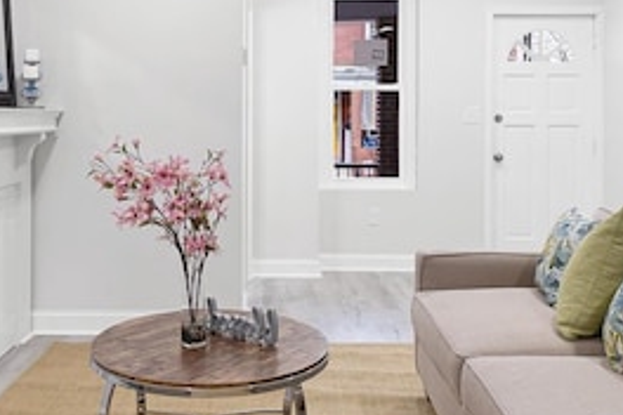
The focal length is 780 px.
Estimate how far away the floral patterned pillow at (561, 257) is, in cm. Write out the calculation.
Edge pixels: (598, 209), (546, 304)
Actual size: about 42.1 cm
Apparent size = sqrt((598 - 546)^2 + (304 - 209)^2) = 108 px
Depth = focal length * actual size / apparent size = 780 * 42.1 / 108 = 304.1 cm
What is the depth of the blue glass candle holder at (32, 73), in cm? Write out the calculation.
Edge pixels: (31, 48), (31, 106)
Actual size: about 30.5 cm
Apparent size = 106 - 48 = 58 px
Depth = focal length * actual size / apparent size = 780 * 30.5 / 58 = 410.2 cm
